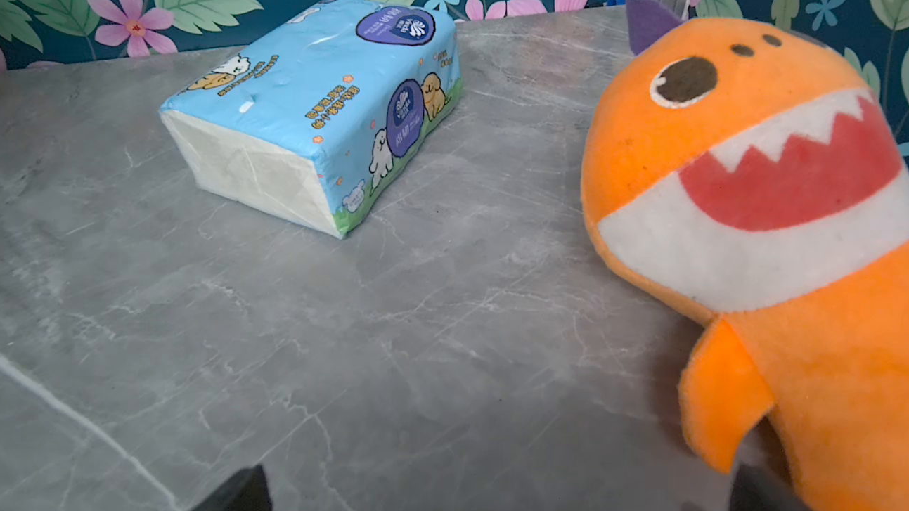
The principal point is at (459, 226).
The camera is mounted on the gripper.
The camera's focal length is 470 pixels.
Input: What is the position of the orange plush shark in centimetres, measured from the camera along the axes x right, y up, z backward?
Output: (9.4, -0.9, -14.8)
Input: With axes x right, y up, z backward, give the vector in centimetres that goes from the camera to the blue-and-white tissue pack.
Output: (-8.3, 5.0, -21.9)
